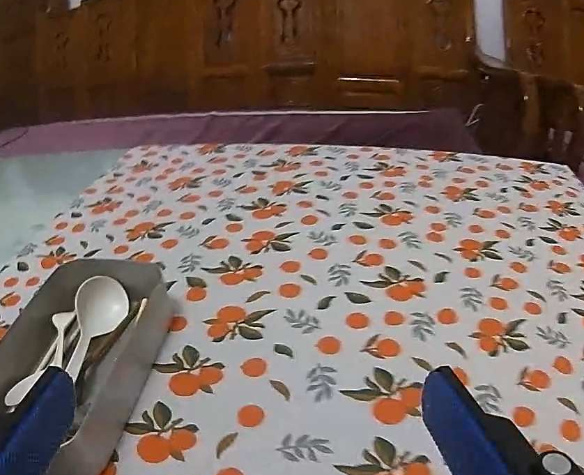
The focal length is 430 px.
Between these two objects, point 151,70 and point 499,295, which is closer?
point 499,295

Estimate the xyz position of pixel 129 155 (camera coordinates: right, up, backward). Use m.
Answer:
(-0.312, 0.162, -0.781)

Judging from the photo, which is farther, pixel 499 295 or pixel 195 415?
pixel 499 295

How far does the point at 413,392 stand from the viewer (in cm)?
31.7

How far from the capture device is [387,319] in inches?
15.33

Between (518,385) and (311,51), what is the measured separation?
1.214 metres

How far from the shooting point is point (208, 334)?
382 millimetres

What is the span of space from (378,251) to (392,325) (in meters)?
0.118

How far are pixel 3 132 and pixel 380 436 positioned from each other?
1.884 m

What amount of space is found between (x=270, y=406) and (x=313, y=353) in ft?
0.214

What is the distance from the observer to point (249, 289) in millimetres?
434

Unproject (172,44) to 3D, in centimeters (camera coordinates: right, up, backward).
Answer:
(-40.3, 67.8, -135.5)

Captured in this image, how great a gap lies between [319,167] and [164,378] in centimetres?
43.5

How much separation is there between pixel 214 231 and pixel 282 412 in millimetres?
276

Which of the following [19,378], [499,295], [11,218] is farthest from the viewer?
[11,218]

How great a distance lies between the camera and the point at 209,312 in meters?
0.406

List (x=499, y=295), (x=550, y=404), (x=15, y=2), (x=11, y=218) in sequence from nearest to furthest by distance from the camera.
1. (x=550, y=404)
2. (x=499, y=295)
3. (x=11, y=218)
4. (x=15, y=2)

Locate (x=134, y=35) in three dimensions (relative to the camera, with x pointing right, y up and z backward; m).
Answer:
(-0.556, 0.742, -1.367)

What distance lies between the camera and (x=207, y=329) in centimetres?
38.6

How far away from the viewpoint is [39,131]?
56.73 inches

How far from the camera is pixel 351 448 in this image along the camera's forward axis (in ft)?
0.915

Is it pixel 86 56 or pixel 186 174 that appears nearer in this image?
pixel 186 174

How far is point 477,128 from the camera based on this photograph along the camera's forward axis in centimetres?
109.1
